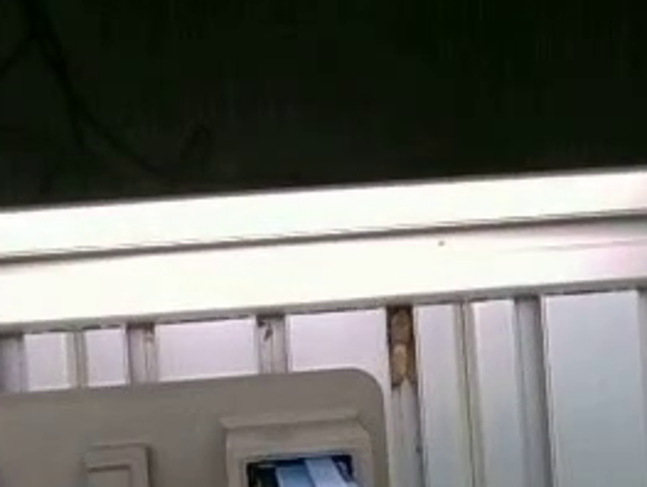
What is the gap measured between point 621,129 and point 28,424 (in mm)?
1000

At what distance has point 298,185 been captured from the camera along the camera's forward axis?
1.13 m

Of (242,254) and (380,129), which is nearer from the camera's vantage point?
(242,254)

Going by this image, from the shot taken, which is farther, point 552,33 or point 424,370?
point 552,33

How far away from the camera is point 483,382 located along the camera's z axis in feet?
0.99

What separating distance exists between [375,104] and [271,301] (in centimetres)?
86.7

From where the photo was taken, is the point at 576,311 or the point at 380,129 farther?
the point at 380,129

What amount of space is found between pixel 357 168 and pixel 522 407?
84.7 centimetres

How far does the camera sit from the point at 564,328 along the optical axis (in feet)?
1.00

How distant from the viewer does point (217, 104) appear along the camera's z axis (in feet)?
3.71

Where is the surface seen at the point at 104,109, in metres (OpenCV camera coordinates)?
(-0.253, -0.154, 1.124)

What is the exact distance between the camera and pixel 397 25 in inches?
45.26

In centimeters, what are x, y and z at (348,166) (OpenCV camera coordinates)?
(2.8, -8.9, 113.7)

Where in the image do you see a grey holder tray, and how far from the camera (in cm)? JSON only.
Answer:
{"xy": [163, 426], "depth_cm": 28.5}

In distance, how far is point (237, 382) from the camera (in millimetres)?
290

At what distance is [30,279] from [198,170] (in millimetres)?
839

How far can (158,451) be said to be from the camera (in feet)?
0.93

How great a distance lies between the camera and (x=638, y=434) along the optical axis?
0.30 metres
